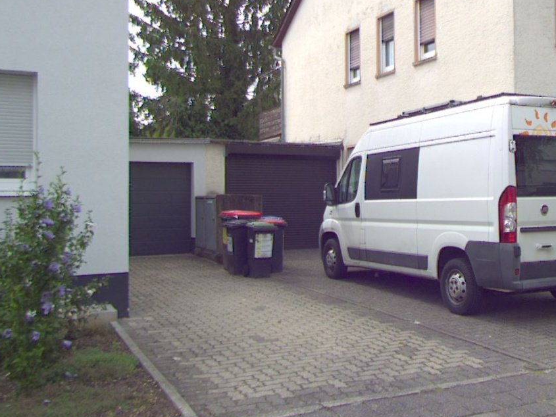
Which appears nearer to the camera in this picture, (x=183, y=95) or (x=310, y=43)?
(x=310, y=43)

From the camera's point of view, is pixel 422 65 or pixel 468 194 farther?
pixel 422 65

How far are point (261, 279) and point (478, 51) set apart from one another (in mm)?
5476

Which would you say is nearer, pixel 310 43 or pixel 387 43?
pixel 387 43

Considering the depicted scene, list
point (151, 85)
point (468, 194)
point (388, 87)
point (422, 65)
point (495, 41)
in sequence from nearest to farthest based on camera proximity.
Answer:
point (468, 194), point (495, 41), point (422, 65), point (388, 87), point (151, 85)

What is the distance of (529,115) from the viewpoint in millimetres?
7052

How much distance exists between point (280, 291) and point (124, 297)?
7.16 ft

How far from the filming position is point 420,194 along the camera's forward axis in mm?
8311

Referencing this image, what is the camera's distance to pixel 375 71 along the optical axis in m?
14.7

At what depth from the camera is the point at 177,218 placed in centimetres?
1503

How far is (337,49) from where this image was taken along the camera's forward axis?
16457mm

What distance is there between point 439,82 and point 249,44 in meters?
18.9

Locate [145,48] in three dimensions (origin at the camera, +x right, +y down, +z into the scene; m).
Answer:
(-5.56, -6.57, 28.29)

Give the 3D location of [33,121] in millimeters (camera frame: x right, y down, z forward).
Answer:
(-2744, -958, 7748)

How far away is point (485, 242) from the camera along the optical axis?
7.18m

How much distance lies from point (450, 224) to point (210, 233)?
697cm

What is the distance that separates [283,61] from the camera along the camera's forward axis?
1955cm

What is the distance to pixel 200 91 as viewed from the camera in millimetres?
28800

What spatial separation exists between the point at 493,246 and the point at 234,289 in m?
4.31

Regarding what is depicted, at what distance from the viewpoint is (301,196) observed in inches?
625

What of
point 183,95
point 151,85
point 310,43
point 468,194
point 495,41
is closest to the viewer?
point 468,194

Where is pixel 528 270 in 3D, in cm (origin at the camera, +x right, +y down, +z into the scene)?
(277, 67, 698)

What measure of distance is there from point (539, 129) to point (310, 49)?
37.9ft
